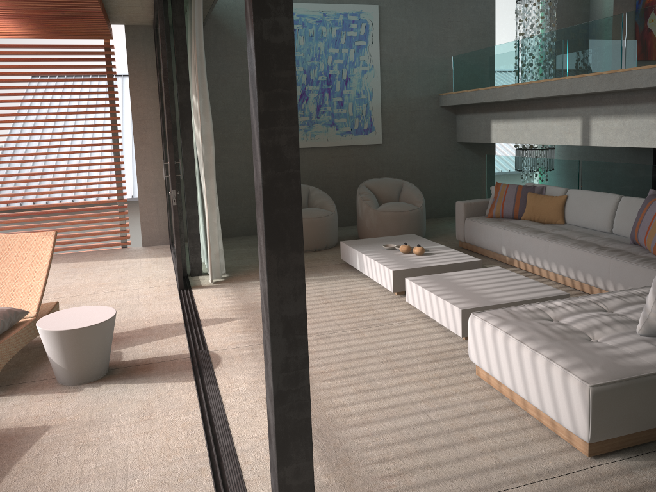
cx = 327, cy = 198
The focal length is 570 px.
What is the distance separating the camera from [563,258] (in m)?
5.09

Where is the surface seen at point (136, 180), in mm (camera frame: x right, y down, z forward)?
(-3702, -350, 10923)

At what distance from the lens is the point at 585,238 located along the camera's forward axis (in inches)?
208

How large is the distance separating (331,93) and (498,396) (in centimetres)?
587

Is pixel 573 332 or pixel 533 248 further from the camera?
pixel 533 248

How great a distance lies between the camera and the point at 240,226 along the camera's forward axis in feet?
26.8

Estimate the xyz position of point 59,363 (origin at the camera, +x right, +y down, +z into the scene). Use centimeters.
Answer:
(-166, 102, 350)

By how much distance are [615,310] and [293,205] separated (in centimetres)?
253

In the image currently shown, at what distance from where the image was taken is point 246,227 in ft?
26.9

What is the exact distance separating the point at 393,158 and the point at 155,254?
3795 mm

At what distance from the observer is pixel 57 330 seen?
342cm

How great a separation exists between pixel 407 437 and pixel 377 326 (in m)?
1.56

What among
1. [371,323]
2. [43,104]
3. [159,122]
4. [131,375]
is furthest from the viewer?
[43,104]

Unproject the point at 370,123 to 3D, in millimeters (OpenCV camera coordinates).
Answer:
(644, -1136, 8557)

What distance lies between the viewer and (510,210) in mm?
6414

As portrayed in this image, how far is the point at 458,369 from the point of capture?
3.52 m

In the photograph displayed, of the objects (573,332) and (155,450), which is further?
(573,332)

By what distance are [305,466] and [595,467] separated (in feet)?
4.72

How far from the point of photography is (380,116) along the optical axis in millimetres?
8600

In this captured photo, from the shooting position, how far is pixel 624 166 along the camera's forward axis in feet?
21.4

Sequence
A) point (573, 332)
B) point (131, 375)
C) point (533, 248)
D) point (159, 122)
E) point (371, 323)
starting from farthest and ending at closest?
point (159, 122) → point (533, 248) → point (371, 323) → point (131, 375) → point (573, 332)

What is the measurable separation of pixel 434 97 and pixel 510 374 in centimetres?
643

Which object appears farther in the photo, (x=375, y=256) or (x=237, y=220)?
(x=237, y=220)
